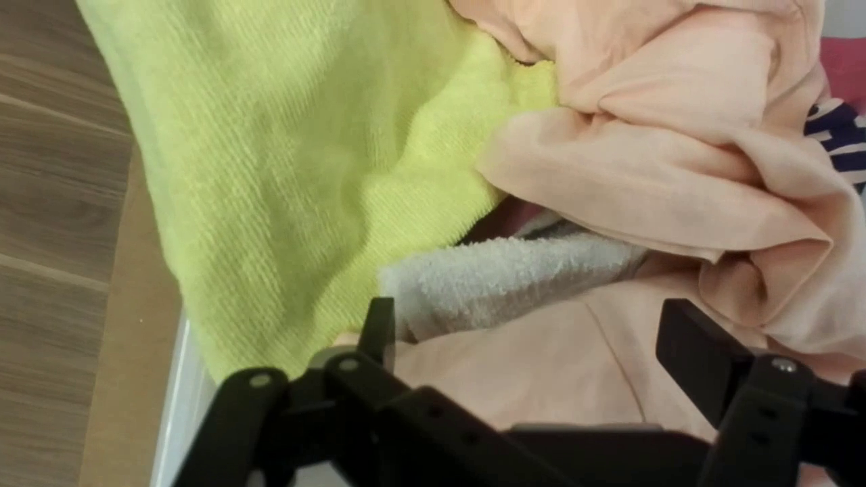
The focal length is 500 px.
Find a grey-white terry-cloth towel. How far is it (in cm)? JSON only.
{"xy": [470, 286], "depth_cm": 17.1}
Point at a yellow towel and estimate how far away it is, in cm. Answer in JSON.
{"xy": [316, 107], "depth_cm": 14.7}
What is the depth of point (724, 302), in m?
0.176
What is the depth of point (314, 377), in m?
0.117
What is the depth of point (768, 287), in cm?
16.7
